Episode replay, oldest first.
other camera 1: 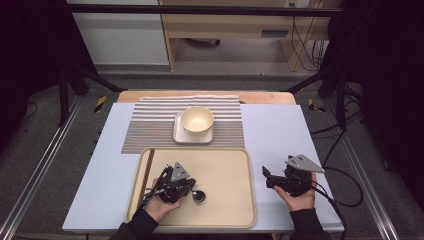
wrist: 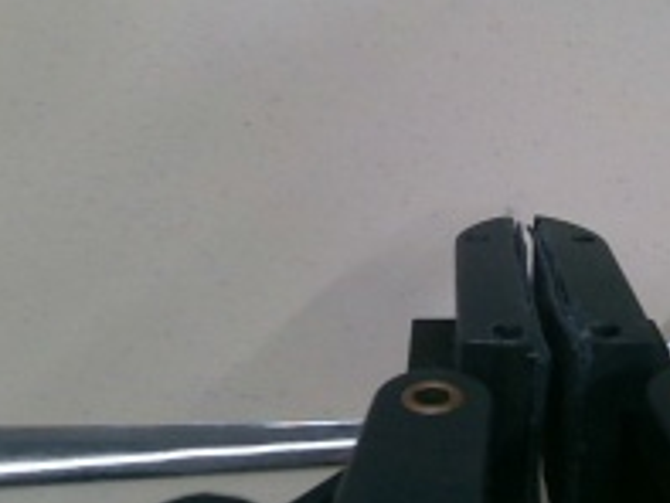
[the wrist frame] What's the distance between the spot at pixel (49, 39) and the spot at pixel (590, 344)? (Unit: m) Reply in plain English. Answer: Around 0.131 metres.
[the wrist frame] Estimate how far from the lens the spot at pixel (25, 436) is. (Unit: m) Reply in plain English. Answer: 0.123 metres.
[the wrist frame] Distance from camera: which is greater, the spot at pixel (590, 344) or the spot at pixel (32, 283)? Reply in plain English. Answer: The spot at pixel (32, 283) is farther.
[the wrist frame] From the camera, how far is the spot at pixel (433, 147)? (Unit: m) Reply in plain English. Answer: Depth: 0.139 metres.
